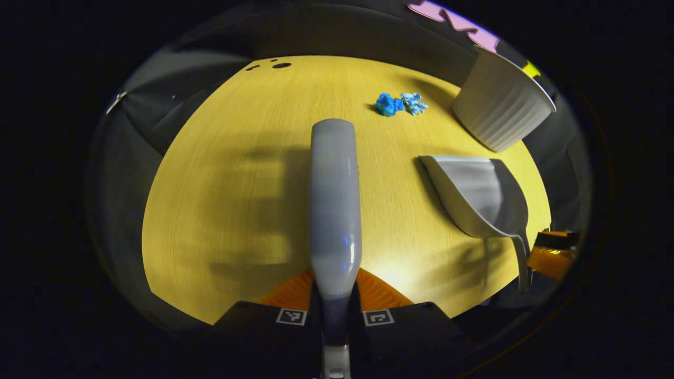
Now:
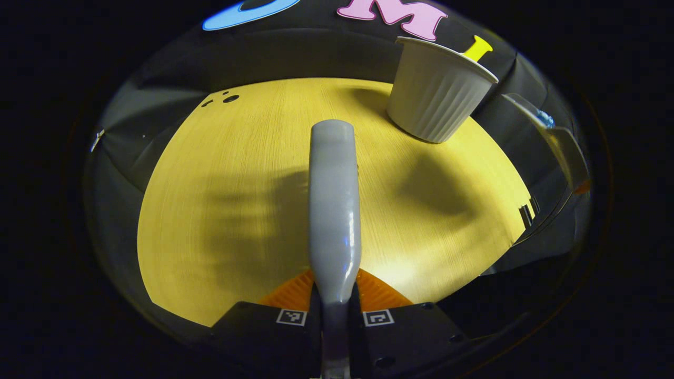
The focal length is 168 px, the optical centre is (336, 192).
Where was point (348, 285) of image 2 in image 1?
on the gripper
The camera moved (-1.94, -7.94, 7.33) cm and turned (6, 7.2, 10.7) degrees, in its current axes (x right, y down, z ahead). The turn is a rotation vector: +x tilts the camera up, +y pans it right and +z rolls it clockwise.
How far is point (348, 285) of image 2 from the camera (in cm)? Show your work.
Match in image 1: it moves with the camera, so can't triangulate
Depth by eye ≈ 9.4 cm
